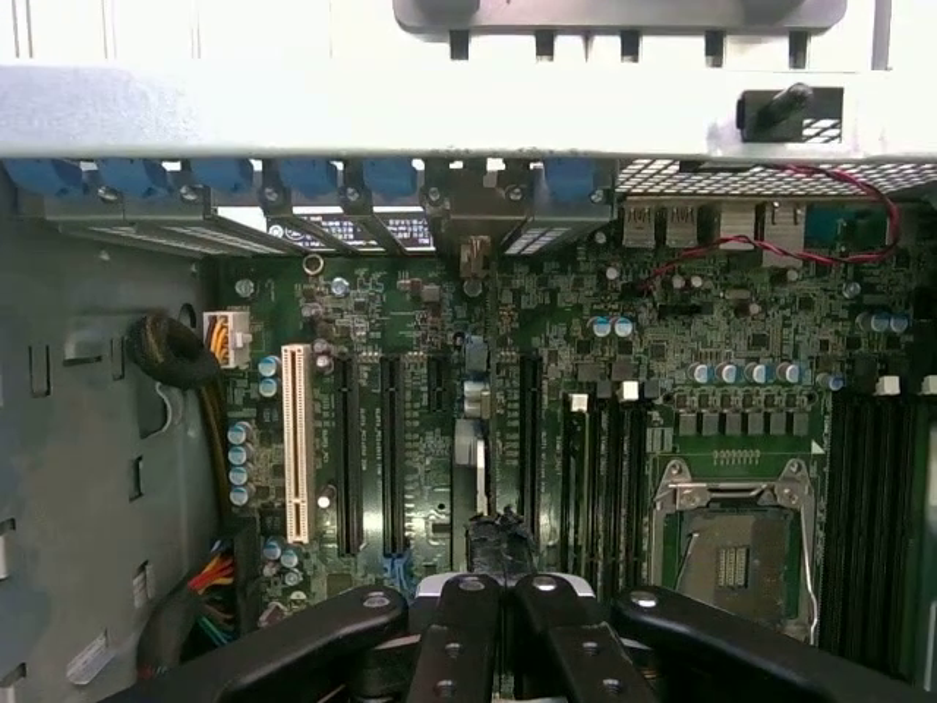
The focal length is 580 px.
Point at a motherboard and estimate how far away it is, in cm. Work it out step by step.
Position in the image: (577, 394)
Opposite edges: (230, 427), (834, 433)
Span in the image = sqrt((834 - 230)**2 + (433 - 427)**2) = 604 px
True span ~ 27.3 cm
Distance = focal length * true span / span in the image = 580 * 27.3 / 604 = 26.2 cm
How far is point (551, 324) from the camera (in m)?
0.26
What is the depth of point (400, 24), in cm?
26.2
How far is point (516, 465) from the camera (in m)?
0.26
